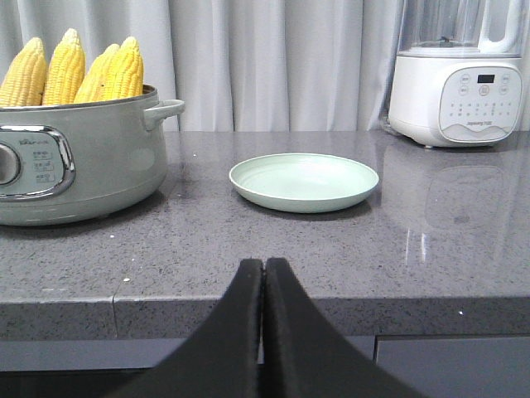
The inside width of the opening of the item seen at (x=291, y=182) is 7.4in.
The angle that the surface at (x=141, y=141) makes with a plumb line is 2 degrees.
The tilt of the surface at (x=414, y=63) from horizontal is 83 degrees.
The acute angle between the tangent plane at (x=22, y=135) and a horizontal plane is 82 degrees.
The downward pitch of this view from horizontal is 22 degrees.
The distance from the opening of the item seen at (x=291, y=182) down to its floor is 0.9in.
